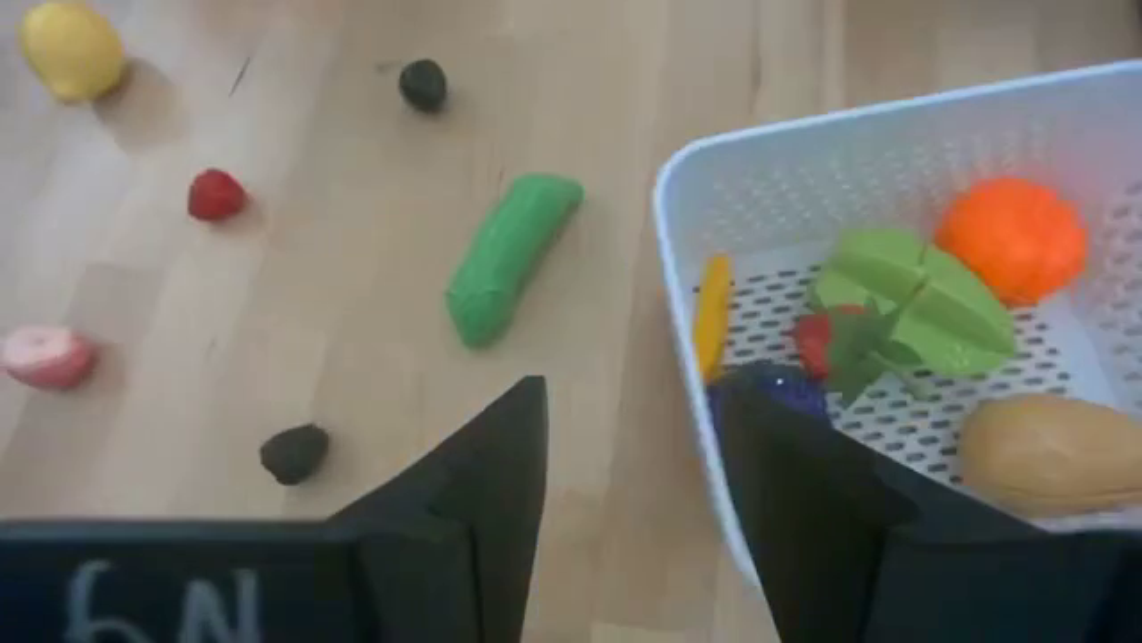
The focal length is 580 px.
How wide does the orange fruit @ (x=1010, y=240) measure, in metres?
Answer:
~0.051 metres.
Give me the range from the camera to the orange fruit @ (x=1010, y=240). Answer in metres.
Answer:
~0.221 metres.
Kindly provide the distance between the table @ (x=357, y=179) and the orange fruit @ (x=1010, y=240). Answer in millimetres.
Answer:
~294 millimetres.
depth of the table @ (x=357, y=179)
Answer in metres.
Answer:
~0.301 metres.
